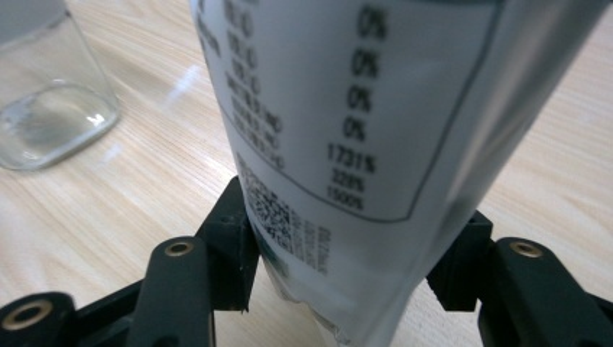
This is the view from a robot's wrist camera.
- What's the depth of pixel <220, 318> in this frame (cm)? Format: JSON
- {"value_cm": 13.3}
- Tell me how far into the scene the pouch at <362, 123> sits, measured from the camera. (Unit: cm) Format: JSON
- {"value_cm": 3.9}
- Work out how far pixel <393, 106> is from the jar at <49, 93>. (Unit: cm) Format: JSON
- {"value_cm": 26.0}
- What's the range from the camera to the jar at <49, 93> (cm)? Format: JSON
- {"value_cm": 21.3}
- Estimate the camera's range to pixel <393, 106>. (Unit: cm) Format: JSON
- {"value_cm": 3.6}
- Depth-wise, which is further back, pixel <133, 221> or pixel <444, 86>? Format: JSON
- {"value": "pixel <133, 221>"}
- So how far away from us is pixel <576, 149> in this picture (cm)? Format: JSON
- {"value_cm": 19.8}
